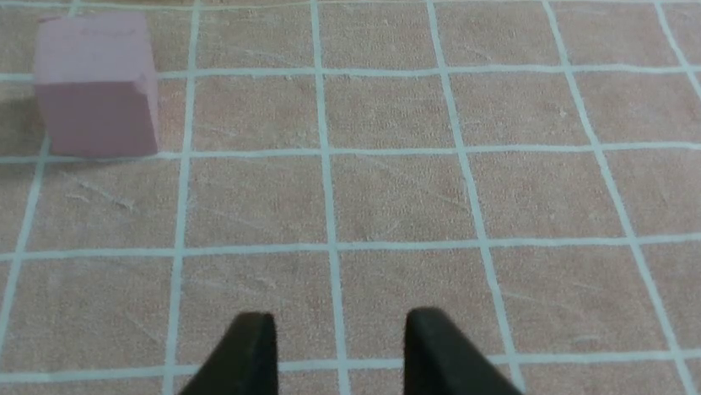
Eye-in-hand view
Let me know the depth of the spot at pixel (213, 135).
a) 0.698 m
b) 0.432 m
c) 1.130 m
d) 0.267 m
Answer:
d
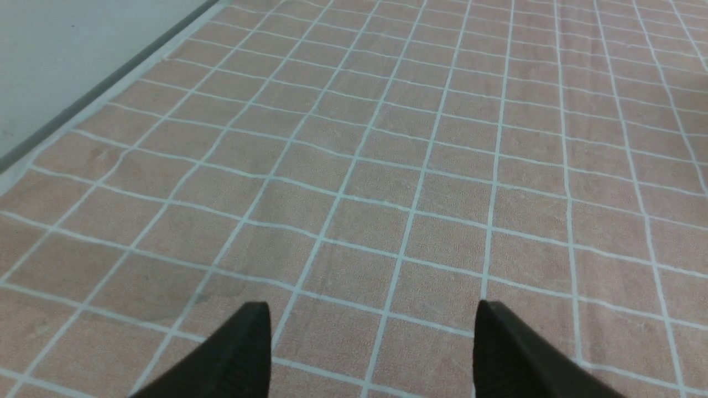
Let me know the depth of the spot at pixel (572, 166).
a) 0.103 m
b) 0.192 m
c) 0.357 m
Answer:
c
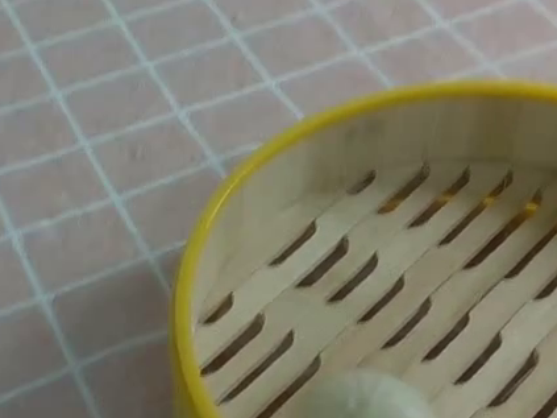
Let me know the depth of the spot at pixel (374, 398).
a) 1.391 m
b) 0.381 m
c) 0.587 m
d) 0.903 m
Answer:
b
